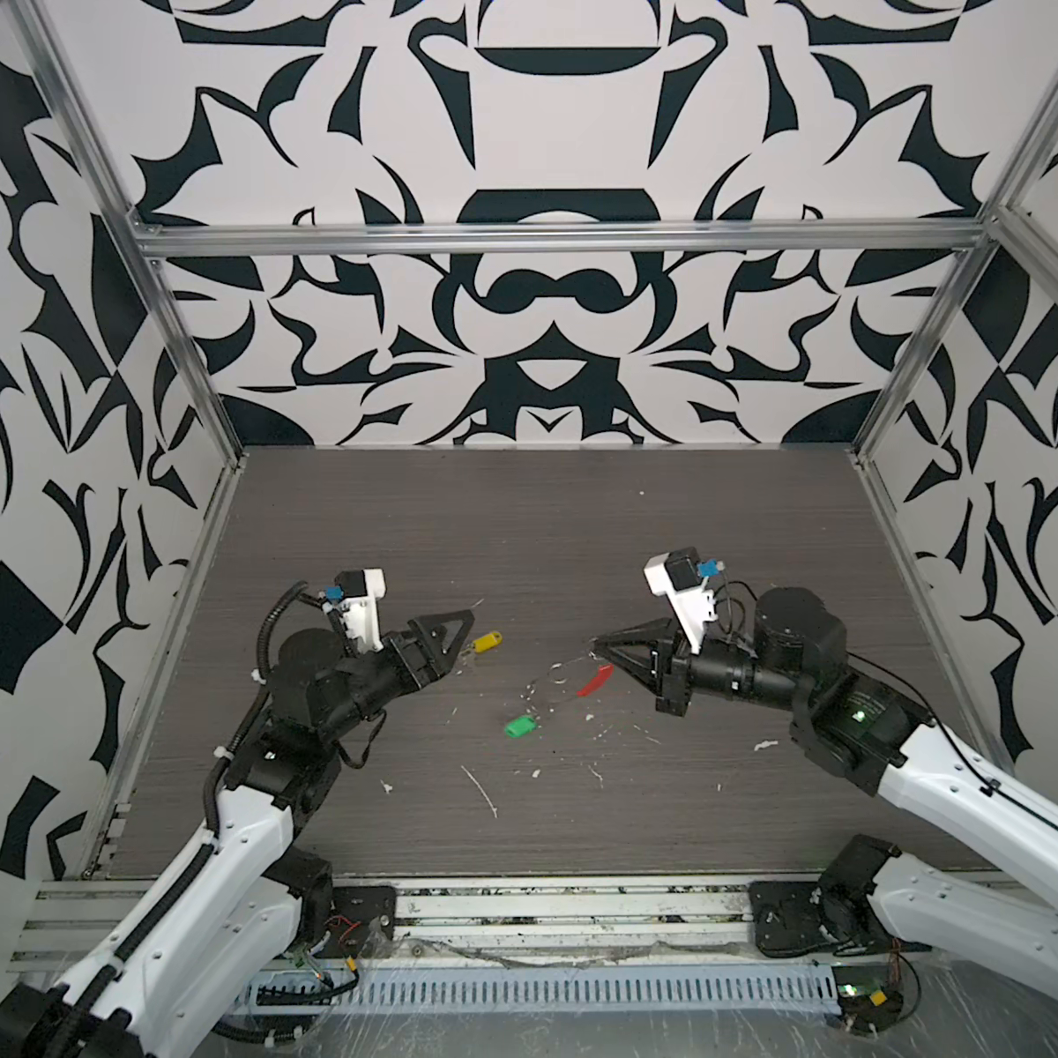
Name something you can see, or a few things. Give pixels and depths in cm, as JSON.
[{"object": "small circuit board green led", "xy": [871, 998], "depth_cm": 71.1}, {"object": "white slotted cable duct", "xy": [690, 989], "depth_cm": 71.4}]
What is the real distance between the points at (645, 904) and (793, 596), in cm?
43.7
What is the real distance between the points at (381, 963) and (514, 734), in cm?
27.6
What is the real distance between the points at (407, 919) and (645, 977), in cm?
26.9
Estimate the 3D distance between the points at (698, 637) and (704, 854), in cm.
34.2
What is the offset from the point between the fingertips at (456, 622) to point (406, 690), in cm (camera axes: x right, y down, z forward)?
-4.5, 6.1, -7.1
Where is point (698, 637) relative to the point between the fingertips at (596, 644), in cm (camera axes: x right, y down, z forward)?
9.1, -1.5, -5.1
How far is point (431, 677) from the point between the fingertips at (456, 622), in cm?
10.7
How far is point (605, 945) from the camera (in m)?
0.737
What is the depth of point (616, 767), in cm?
87.2
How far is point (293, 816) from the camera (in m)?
0.573
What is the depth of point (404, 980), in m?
0.716
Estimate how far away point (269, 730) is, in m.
0.628
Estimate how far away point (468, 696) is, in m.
0.934
